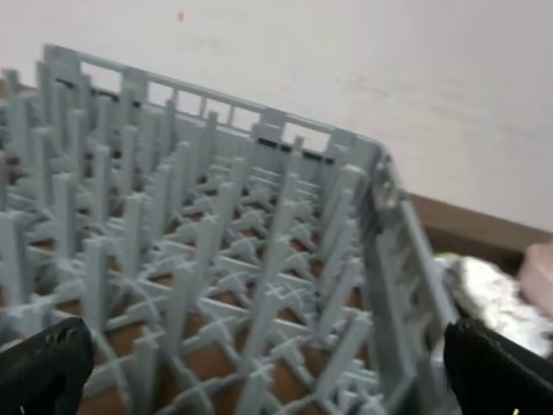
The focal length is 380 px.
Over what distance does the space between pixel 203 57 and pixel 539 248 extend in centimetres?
52.0

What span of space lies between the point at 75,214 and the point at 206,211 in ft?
0.509

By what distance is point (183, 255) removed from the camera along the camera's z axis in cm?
33.8

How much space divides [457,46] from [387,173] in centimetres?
25.3

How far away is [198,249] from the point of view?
0.303 metres

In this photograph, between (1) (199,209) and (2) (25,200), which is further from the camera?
(1) (199,209)

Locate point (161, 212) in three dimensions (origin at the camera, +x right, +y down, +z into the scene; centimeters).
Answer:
(-10.0, 0.5, 32.5)

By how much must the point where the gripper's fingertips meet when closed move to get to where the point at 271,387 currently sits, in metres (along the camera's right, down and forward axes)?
(0.000, 0.091, 0.164)

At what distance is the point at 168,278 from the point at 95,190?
102mm

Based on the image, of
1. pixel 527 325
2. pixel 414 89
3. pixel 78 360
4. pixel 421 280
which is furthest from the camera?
pixel 414 89

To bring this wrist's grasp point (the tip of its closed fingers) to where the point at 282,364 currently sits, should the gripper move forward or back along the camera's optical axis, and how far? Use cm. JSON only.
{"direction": "forward", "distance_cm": 18.0}

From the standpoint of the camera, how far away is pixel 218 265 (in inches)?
13.21

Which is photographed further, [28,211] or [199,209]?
[199,209]

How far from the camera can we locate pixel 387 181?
1.360 ft

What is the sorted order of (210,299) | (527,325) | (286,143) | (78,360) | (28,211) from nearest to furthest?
(78,360), (210,299), (28,211), (527,325), (286,143)

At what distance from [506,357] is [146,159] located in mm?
405

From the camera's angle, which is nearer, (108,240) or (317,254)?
(108,240)

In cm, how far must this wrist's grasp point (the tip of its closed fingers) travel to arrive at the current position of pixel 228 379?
17.5

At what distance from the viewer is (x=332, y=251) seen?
362 mm

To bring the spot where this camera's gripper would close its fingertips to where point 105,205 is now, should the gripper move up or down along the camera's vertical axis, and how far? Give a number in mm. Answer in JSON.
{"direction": "up", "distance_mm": 35}

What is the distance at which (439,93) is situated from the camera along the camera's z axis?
0.563m

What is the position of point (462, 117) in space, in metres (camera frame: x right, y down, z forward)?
(0.283, -0.138, 0.577)

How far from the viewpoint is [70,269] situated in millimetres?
289

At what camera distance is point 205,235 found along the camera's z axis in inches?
11.81

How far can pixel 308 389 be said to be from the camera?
0.263m

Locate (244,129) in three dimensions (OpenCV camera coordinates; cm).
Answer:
(-4.3, -10.5, 50.7)

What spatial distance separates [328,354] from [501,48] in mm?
492
